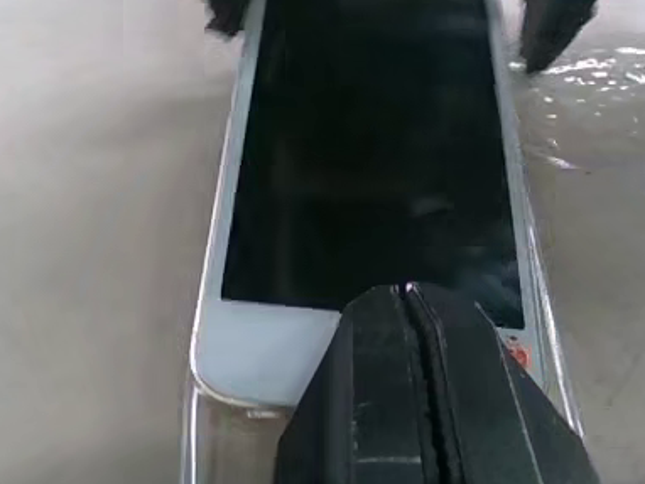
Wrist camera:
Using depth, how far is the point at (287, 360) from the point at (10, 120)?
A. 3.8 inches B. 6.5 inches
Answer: A.
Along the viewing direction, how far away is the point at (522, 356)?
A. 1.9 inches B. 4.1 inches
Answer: B.
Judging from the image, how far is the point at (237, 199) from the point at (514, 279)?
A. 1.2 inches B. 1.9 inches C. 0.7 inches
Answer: B.
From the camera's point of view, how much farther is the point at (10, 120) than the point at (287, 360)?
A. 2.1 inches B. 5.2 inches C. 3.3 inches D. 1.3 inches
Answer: A.
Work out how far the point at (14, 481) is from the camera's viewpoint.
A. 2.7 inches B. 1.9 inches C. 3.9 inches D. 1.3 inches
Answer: C.
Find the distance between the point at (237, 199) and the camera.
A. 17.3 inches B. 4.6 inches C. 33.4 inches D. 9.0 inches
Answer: B.
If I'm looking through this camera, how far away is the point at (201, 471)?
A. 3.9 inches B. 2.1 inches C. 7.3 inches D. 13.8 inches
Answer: A.
